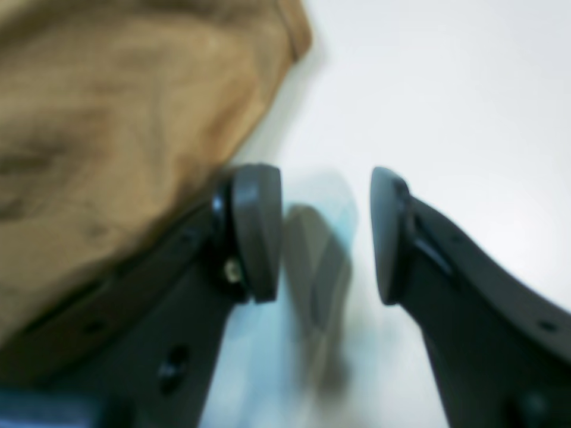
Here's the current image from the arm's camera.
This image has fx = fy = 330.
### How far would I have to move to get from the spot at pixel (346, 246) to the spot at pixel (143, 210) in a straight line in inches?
The distance is about 2.9 inches.

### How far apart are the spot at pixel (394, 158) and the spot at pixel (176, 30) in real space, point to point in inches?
About 3.8 inches.

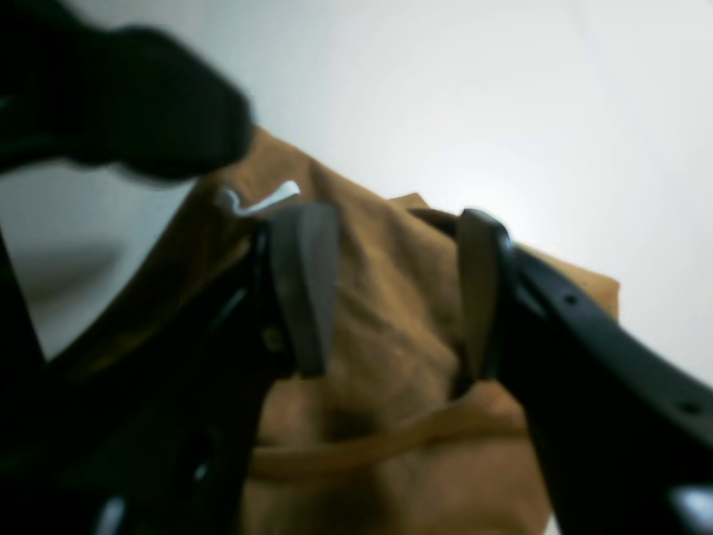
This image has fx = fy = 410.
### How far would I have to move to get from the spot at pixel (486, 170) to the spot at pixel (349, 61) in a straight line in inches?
The distance is about 5.0 inches.

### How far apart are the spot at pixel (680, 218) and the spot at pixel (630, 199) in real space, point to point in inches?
About 1.4 inches.

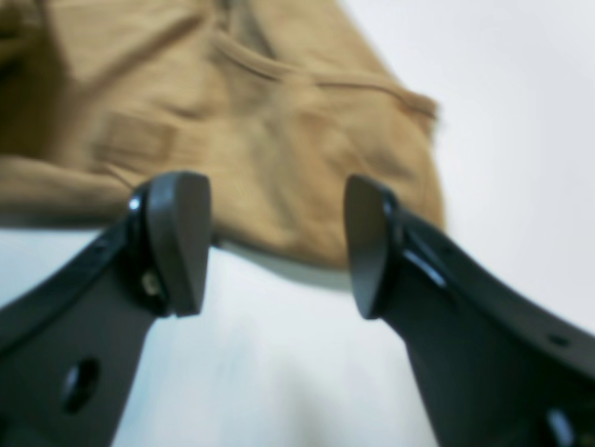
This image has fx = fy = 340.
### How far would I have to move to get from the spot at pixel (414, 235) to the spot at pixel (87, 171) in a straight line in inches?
The distance is about 6.8 inches.

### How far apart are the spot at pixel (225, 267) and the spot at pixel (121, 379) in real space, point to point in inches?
About 3.9 inches.

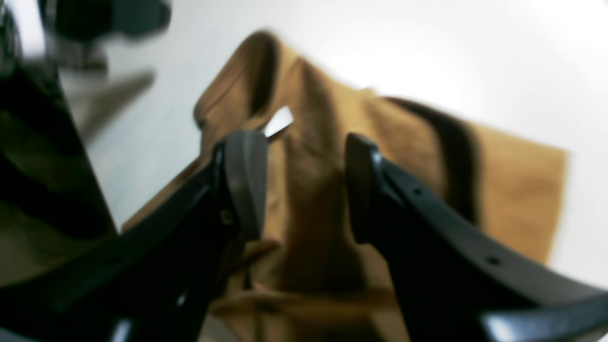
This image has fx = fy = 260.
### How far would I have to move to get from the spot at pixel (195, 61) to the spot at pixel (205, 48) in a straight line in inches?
The distance is about 0.6 inches.

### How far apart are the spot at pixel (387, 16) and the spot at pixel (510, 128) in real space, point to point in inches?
About 5.6 inches.

